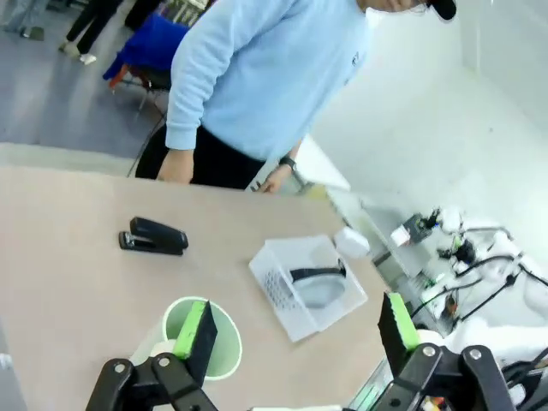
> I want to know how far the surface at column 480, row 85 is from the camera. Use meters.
roughly 2.671 meters
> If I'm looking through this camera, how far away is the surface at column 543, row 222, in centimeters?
roughly 223.3 centimeters
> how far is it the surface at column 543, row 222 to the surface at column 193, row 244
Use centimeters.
roughly 325.0 centimeters
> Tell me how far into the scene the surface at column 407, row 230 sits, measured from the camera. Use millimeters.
roughly 2018 millimeters
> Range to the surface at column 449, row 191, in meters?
roughly 2.888 meters
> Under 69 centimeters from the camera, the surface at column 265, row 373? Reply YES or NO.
YES
